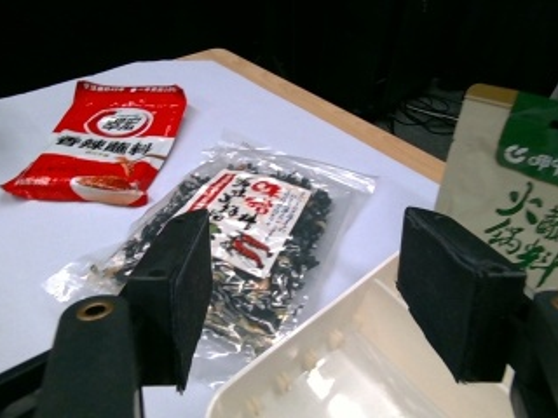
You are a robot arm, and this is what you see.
camera depth of the spot at (372, 265): 0.346 meters
the cream tray at (323, 375) camera range: 0.265 meters
the spot at (367, 136) z distance from camera: 0.532 meters
depth difference (the spot at (340, 117) farther than the spot at (260, 368)): 0.347 meters
farther from lens, the spot at (295, 103) or the spot at (433, 384): the spot at (295, 103)
